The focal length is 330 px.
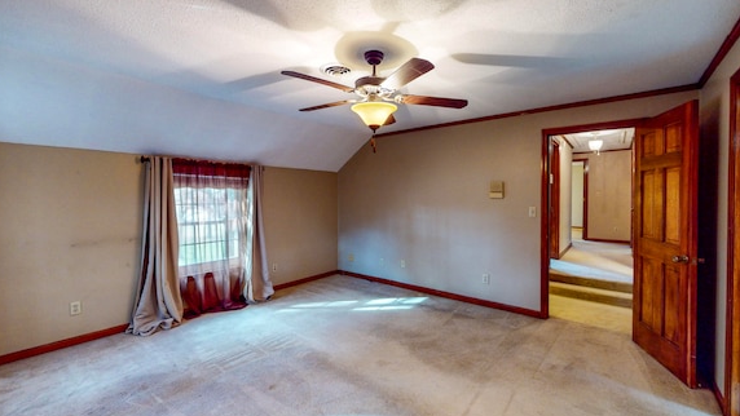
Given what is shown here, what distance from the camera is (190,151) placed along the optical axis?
386 cm

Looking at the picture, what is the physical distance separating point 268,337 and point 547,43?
3.35 m

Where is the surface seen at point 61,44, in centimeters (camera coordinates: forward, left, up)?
(213, 193, 102)

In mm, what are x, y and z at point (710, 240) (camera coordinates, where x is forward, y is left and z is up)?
(2462, -2581, -249)

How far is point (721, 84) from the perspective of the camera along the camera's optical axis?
7.28 ft

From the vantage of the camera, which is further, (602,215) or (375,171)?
(602,215)

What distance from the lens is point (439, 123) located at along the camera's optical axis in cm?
431

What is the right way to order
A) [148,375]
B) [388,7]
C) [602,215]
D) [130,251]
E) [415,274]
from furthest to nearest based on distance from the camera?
[602,215] > [415,274] > [130,251] > [148,375] > [388,7]

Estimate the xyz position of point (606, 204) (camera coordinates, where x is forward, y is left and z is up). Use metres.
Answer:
(7.62, -5.50, 0.08)

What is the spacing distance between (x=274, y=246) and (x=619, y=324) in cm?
427

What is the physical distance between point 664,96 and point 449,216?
245cm

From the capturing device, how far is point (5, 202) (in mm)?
2871

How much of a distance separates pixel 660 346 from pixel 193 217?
4.75 meters

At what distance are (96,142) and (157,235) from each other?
1.04m

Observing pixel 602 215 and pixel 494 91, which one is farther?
pixel 602 215

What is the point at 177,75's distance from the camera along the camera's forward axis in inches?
105

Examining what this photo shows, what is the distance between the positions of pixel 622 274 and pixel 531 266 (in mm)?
1735

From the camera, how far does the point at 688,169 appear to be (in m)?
2.32

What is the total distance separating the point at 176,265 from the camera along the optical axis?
3741mm

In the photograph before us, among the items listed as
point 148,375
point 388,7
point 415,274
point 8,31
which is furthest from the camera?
point 415,274

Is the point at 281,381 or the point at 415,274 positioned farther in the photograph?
the point at 415,274

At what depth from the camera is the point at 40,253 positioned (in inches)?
120

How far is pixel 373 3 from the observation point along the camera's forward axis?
163 centimetres
